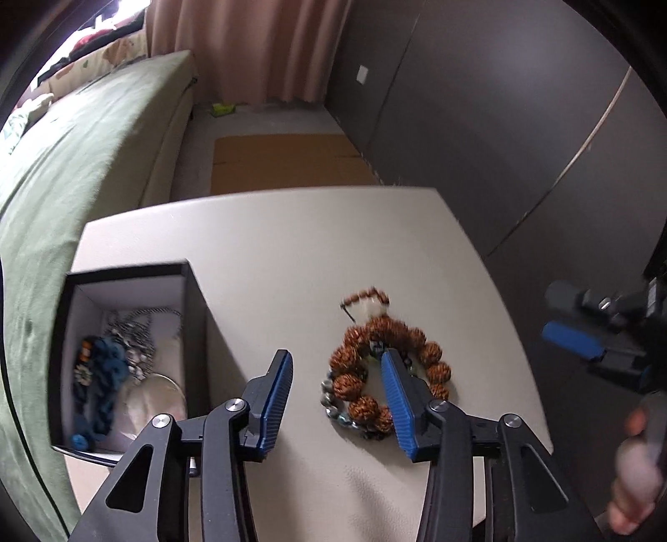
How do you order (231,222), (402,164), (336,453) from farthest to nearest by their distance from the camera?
(402,164)
(231,222)
(336,453)

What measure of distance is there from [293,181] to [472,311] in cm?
87.2

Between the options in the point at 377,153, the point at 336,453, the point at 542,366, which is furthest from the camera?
the point at 377,153

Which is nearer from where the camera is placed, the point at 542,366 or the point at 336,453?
the point at 336,453

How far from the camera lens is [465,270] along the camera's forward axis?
25.1 cm

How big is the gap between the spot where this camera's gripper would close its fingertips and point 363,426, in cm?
5.9

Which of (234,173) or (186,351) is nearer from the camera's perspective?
(186,351)

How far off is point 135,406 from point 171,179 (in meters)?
0.795

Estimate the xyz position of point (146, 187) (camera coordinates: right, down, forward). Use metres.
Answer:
(-0.422, -0.228, 0.423)

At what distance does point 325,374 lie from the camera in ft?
0.573

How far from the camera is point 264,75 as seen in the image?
0.989m

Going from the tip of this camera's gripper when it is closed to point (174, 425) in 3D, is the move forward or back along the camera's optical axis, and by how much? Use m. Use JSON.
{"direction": "back", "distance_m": 0.069}

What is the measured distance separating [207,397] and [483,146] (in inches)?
29.39

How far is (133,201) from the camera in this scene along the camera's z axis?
354mm

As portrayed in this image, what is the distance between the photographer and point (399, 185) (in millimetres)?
895

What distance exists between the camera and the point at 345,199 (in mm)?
264

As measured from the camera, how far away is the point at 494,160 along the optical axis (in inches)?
19.64

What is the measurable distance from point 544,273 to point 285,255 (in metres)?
0.563

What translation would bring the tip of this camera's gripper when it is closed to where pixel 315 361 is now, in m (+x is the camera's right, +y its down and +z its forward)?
(-0.014, 0.016, 0.047)

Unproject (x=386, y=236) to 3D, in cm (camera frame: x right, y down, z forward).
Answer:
(5.1, -5.3, 24.9)

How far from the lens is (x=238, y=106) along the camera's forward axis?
1.155 m

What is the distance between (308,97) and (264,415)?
167.4 cm

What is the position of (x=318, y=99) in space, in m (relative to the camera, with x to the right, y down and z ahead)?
(-0.104, -1.192, 1.286)

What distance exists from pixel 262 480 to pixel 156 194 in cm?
65.9

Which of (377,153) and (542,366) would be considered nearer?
(542,366)

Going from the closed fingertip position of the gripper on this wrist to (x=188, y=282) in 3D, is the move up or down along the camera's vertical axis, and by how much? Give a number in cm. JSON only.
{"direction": "up", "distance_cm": 3.9}

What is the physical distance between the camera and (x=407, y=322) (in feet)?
0.681
